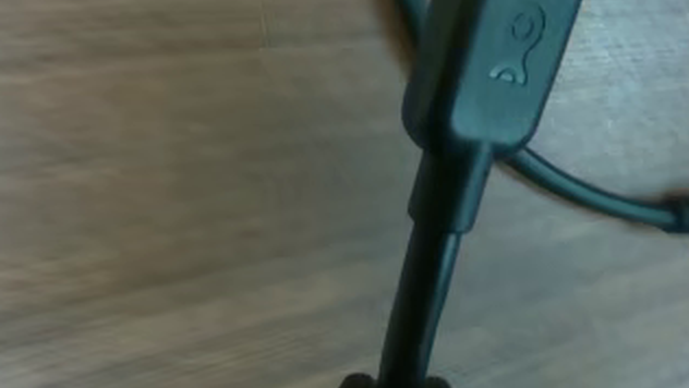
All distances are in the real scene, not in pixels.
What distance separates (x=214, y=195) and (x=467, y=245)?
57mm

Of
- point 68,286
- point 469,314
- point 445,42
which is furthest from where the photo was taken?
point 469,314

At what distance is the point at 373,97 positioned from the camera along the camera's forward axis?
0.459 feet

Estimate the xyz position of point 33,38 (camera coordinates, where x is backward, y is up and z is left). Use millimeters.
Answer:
(-114, 25, 49)

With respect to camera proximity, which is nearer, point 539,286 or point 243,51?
point 243,51

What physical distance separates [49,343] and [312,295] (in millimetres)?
47

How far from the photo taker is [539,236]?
16.3 cm

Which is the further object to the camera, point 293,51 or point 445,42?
point 293,51

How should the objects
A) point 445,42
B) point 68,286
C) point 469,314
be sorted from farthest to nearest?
point 469,314 → point 68,286 → point 445,42

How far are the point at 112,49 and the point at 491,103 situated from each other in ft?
0.229

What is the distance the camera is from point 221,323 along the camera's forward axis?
0.134 m

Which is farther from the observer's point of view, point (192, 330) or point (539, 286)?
point (539, 286)

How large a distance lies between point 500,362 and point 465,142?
9.9 cm

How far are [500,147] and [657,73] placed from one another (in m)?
0.113

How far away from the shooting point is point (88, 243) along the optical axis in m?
0.122

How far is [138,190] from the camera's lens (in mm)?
124

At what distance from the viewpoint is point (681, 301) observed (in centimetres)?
18.8

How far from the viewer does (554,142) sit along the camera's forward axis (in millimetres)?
161

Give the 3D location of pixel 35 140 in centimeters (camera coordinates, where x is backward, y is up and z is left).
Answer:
(-11.7, 0.9, 4.9)

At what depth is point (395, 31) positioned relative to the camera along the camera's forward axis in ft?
0.458

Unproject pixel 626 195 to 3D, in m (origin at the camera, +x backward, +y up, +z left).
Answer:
(-0.173, 0.000, -0.071)

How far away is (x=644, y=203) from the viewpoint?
17.3cm
